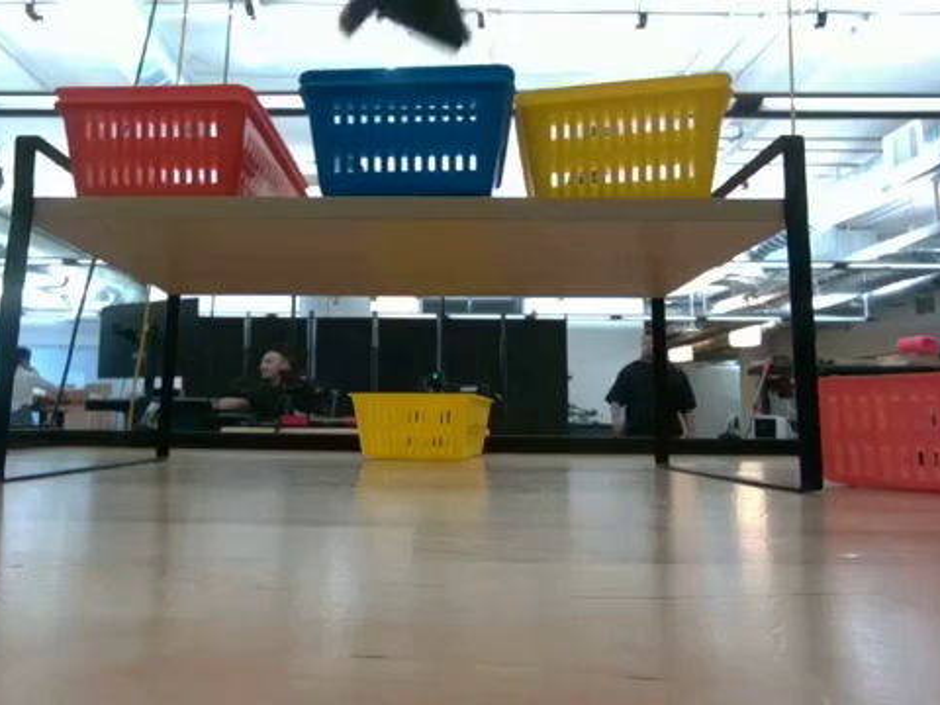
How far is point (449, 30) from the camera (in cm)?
57.1
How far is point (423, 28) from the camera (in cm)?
56.7
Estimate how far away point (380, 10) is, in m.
0.562
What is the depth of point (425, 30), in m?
0.568
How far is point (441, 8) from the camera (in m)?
0.536
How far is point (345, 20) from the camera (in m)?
0.598
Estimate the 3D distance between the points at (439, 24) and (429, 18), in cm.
1.0
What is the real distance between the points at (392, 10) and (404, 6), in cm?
1.1
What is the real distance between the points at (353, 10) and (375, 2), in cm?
2.3
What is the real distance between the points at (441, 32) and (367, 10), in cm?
9.8
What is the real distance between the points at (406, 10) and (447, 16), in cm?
4.0
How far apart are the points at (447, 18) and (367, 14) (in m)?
0.113
